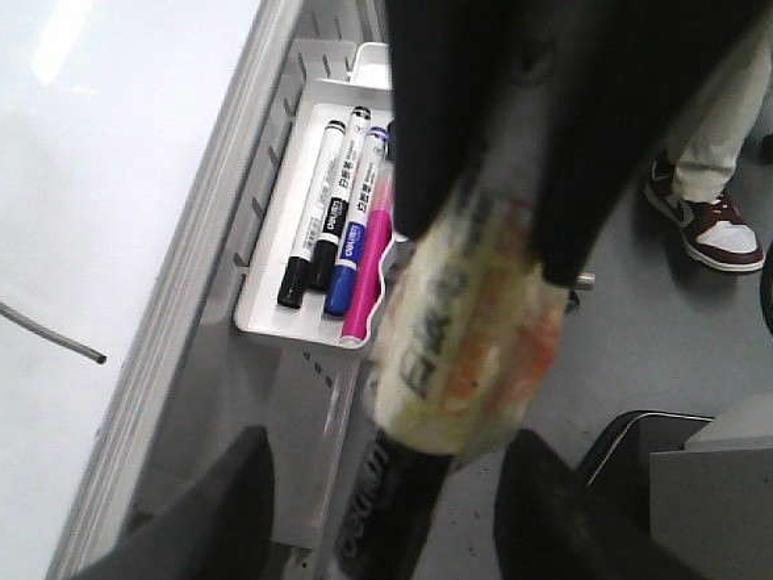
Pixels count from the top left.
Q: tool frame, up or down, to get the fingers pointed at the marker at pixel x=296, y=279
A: down
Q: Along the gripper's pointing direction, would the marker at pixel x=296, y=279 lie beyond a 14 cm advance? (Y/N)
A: Y
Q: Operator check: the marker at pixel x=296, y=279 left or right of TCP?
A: left
